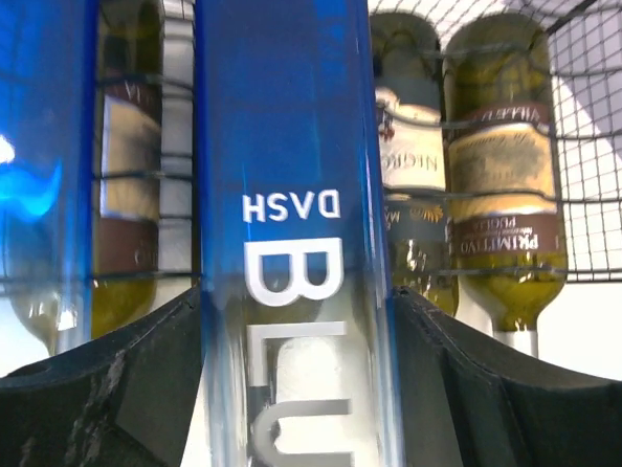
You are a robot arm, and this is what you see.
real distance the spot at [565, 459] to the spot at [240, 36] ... 13.6 centimetres.
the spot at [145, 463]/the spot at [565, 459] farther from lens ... The spot at [145, 463].
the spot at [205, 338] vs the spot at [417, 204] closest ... The spot at [205, 338].
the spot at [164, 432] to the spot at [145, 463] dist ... 1.2 centimetres.
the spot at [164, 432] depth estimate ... 9.9 centimetres.
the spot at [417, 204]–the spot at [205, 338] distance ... 15.3 centimetres.
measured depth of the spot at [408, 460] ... 11.6 centimetres.
